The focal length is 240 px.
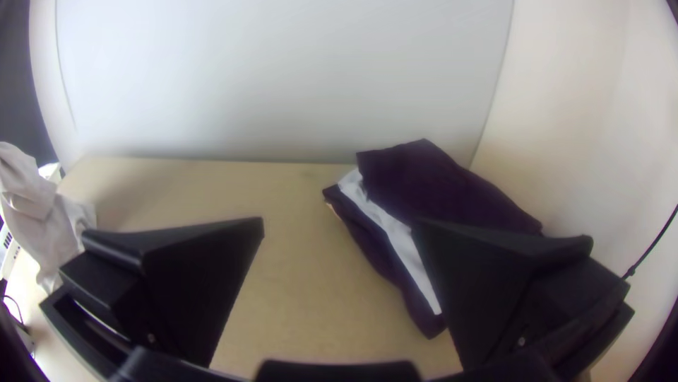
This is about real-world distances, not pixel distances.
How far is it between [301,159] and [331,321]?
542 mm

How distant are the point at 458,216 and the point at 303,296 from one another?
0.791 feet

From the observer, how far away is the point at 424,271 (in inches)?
10.87

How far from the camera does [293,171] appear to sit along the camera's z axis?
54.1cm

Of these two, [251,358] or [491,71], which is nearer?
[251,358]

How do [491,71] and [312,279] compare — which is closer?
[312,279]

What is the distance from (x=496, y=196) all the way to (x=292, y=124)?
0.554m

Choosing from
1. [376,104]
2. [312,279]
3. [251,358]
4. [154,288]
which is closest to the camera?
[154,288]

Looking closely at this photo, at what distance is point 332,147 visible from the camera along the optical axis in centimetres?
74.6

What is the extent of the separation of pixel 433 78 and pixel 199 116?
70.0 cm

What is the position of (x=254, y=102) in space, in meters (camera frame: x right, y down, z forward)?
(-0.237, -0.166, 0.632)

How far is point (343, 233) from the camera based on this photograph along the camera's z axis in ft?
1.353

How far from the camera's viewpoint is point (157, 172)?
493mm

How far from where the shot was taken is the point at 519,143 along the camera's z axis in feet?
2.215

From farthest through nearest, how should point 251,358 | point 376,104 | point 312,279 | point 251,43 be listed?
1. point 376,104
2. point 251,43
3. point 312,279
4. point 251,358

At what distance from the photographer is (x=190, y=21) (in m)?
0.477

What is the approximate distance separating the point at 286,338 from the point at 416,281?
0.617ft

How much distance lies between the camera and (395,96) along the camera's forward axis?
66.3cm

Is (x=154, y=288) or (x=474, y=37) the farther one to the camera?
(x=474, y=37)

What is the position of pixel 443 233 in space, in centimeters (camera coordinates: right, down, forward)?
(3.7, 2.5, 7.8)

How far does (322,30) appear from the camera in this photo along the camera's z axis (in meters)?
0.537

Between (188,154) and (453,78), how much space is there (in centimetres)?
87.7

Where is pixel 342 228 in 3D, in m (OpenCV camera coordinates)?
(0.004, 0.118, 0.419)
